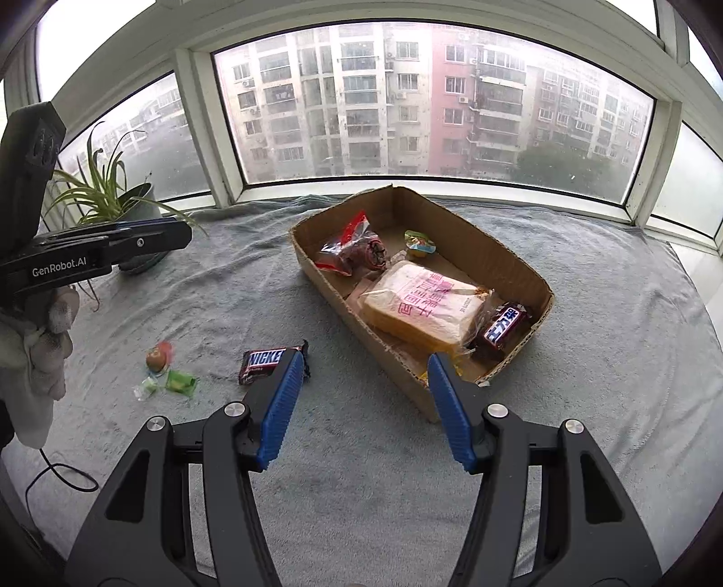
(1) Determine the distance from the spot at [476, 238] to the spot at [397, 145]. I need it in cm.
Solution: I get 23.0 cm.
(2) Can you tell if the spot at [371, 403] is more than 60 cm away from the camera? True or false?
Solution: False
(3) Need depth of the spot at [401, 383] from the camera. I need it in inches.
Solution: 8.6 in from the camera.
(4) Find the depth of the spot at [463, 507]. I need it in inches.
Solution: Roughly 6.2 in from the viewpoint.
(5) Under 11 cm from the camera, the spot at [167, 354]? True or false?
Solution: False
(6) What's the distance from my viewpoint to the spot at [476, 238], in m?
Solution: 0.294 m, roughly.
